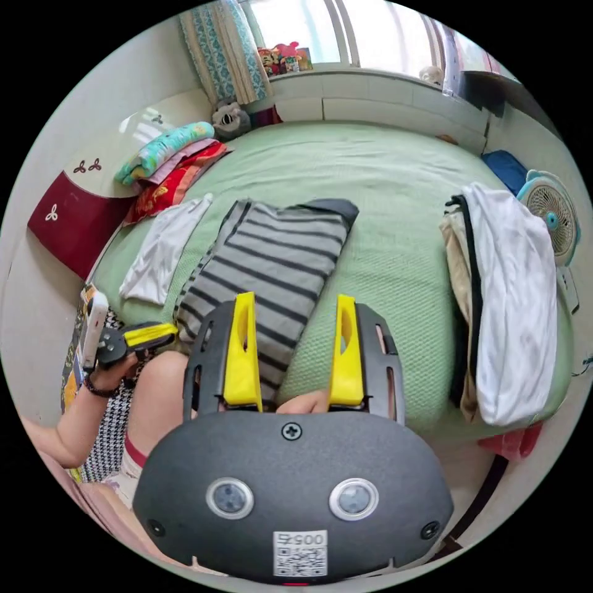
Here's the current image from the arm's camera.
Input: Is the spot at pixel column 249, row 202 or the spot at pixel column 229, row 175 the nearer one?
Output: The spot at pixel column 249, row 202.
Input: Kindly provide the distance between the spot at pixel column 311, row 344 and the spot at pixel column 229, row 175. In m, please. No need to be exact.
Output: 0.83m.
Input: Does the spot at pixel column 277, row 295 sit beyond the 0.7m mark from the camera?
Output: No.
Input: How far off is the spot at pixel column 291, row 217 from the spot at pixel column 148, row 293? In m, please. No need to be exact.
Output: 0.48m.
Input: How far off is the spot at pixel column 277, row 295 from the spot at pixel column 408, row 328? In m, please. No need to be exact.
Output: 0.24m.
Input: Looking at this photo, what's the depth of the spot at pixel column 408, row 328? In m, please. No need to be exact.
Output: 0.26m.
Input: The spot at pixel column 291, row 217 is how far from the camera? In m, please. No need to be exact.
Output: 0.39m.
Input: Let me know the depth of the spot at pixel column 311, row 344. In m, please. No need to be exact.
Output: 0.28m.
